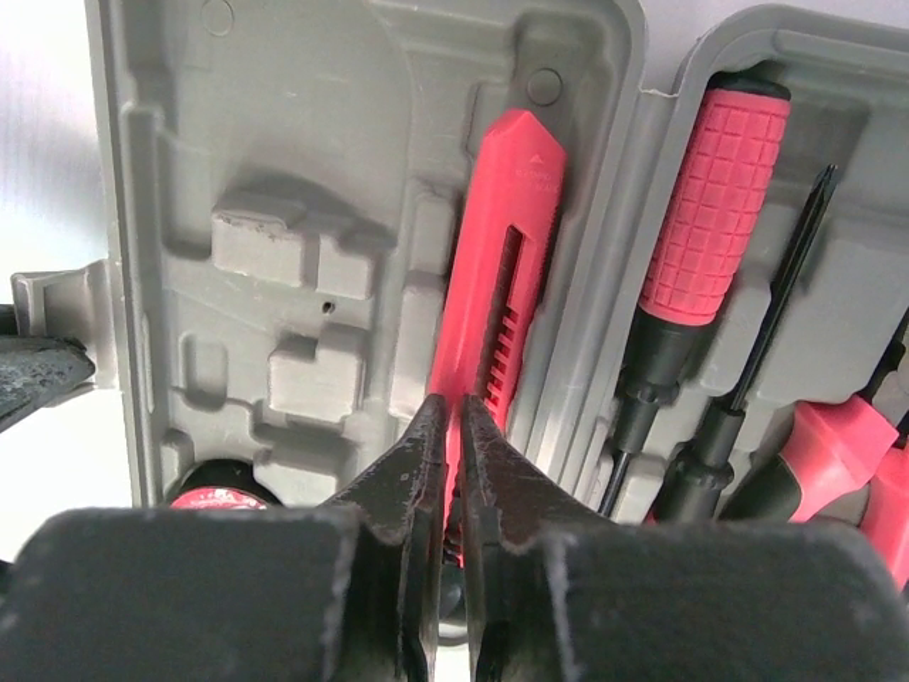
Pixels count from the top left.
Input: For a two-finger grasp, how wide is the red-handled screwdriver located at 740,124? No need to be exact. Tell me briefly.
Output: I'd say 2 cm.
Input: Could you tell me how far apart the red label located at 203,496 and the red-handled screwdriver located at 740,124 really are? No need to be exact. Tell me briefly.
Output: roughly 18 cm
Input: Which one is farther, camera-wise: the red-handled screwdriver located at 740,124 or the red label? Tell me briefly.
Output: It's the red label.
